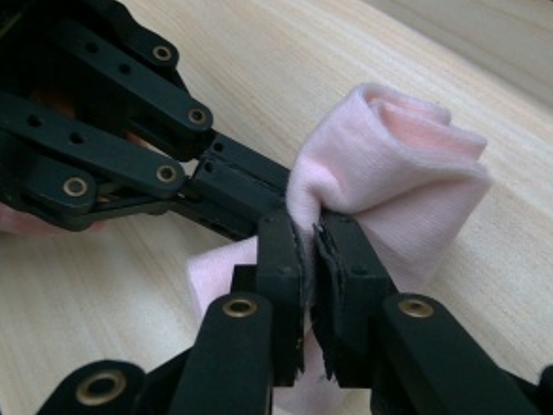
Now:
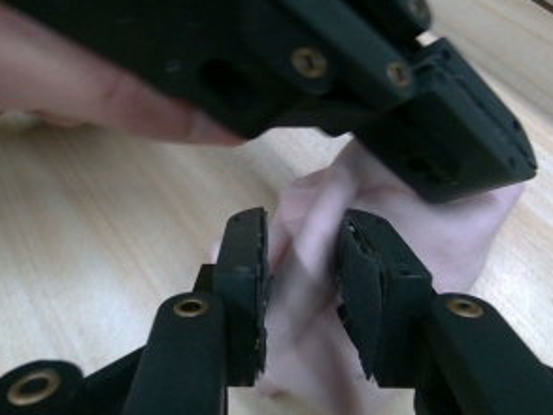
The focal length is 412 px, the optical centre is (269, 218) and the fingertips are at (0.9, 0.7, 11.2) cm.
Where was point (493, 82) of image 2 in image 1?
[488, 76]
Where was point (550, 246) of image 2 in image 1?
[546, 234]
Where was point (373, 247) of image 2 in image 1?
[336, 247]
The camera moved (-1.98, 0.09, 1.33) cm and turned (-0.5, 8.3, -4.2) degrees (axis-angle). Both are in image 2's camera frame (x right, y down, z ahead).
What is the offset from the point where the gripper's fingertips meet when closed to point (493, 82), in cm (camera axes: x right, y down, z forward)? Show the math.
In image 1: (488, 76)
Lens distortion: small
Without the rotation = (488, 76) rotated by (0.5, -8.3, 4.2) degrees = (426, 95)
Parallax in x = 426 - 493 = -67 px
Pixels from centre = 426 - 269 = 157 px
Depth = (focal length * move right - pixels from centre * move ahead) / parallax = (412 * (-1.98) - 157 * 1.33) / (-67) = (-815.76 - 208.81) / (-67) = -1024.57 / (-67) = 15.3 cm
Right of the camera: about 8.5 cm
Down from the camera: about -5.1 cm
From the fingertips = (right, down, depth) - fingertips = (8.5, -5.1, 15.3) - (0.9, 0.7, 11.2) = (7.6, -5.8, 4.1) cm
Is that point where the fingertips would close? no
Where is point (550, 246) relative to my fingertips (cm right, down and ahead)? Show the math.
In image 1: (546, 234)
Lens distortion: small
Without the rotation = (546, 234) rotated by (0.5, -8.3, 4.2) degrees = (465, 246)
Parallax in x = 465 - 550 = -85 px
Pixels from centre = 465 - 269 = 196 px
Depth = (focal length * move right - pixels from centre * move ahead) / parallax = (412 * (-1.98) - 196 * 1.33) / (-85) = (-815.76 - 260.68) / (-85) = -1076.44 / (-85) = 12.7 cm
Right of the camera = (x - centre x) * depth / focal length = (550 - 269) * 12.7 / 412 = 8.7 cm
Down from the camera = (y - centre y) * depth / focal length = (246 - 218) * 12.7 / 412 = 0.9 cm
From the fingertips = (right, down, depth) - fingertips = (8.7, 0.9, 12.7) - (0.9, 0.7, 11.2) = (7.8, 0.2, 1.5) cm
Is that point where the fingertips would close? no
